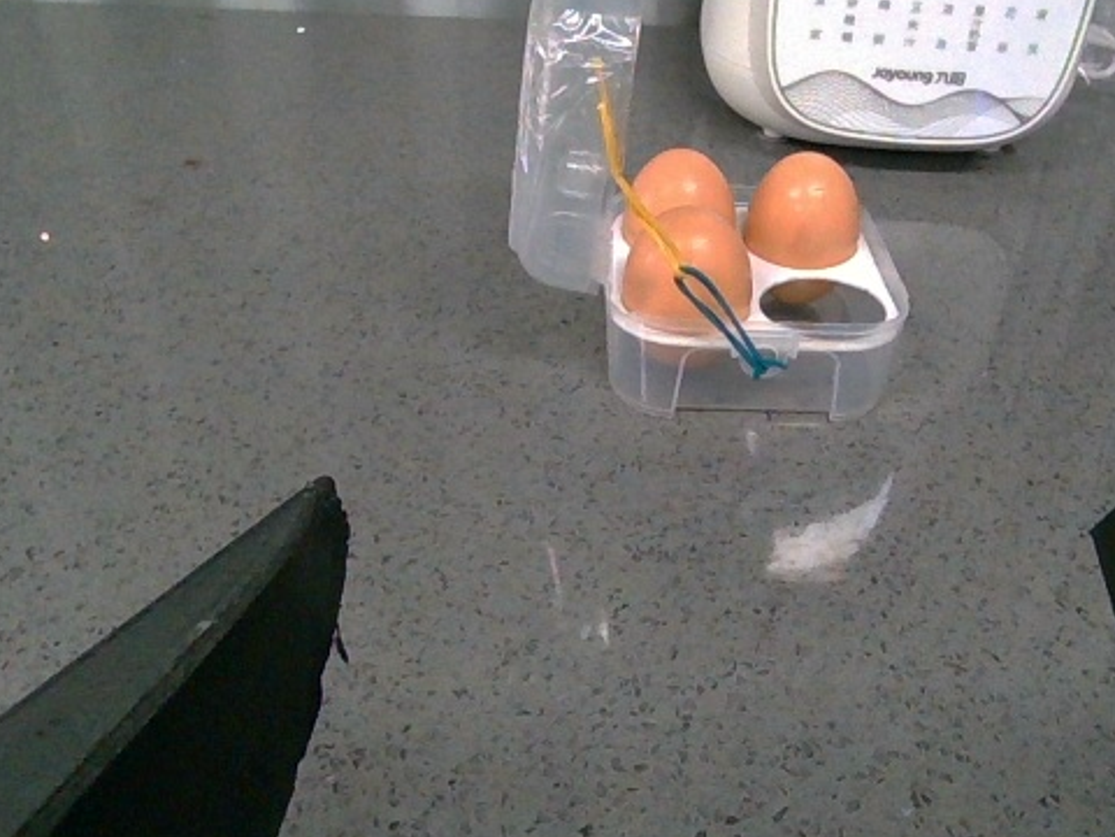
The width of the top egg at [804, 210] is 3.9cm.
